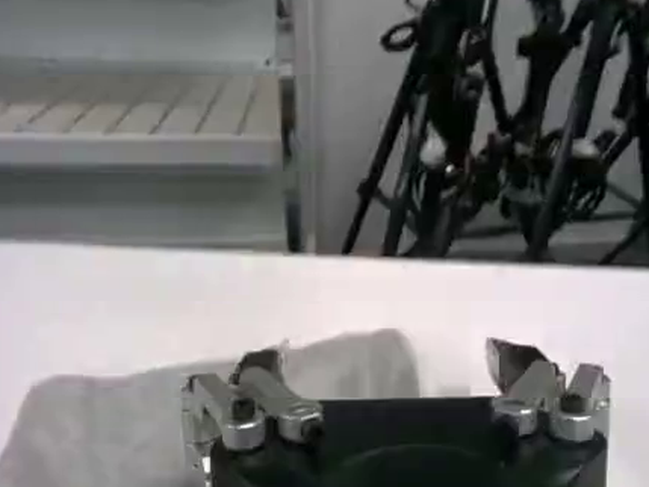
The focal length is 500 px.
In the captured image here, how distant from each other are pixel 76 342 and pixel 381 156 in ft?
2.781

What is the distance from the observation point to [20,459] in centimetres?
21.4

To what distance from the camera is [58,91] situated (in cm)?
87.0

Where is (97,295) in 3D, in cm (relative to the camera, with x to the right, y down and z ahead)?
(-13.0, 3.0, 30.4)

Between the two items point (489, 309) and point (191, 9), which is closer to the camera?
point (489, 309)

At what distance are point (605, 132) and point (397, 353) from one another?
0.915m

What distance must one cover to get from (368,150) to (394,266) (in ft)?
2.842

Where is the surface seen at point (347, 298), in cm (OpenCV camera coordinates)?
(1.4, 3.3, 29.6)

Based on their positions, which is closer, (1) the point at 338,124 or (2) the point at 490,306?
(2) the point at 490,306

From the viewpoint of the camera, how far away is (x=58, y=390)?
243mm

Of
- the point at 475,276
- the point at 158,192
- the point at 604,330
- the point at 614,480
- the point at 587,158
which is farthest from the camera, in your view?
the point at 158,192

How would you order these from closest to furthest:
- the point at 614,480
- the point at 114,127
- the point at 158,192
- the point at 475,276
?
the point at 614,480 < the point at 475,276 < the point at 114,127 < the point at 158,192

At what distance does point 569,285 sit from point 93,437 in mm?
271

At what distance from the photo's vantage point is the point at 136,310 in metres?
0.291

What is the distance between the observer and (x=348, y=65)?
3.575ft

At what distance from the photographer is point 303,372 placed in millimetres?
247

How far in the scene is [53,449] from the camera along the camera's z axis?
217 millimetres

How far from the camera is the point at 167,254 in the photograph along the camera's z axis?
0.337 m

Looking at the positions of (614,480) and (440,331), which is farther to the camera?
(440,331)

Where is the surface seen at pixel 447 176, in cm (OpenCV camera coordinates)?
(18.9, -10.3, 75.7)

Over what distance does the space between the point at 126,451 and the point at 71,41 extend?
0.975 m

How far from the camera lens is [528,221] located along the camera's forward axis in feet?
2.993

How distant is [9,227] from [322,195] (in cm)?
70.0
